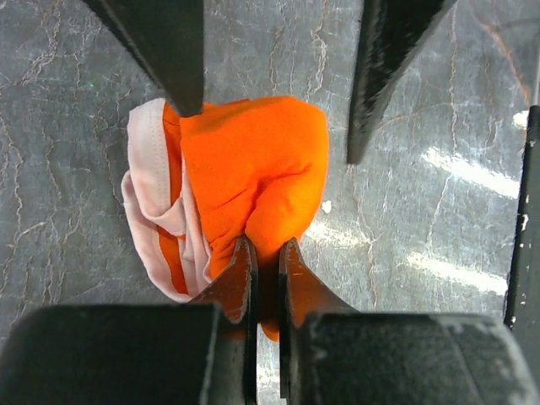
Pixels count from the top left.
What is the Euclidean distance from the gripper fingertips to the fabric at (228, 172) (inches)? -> 1.5
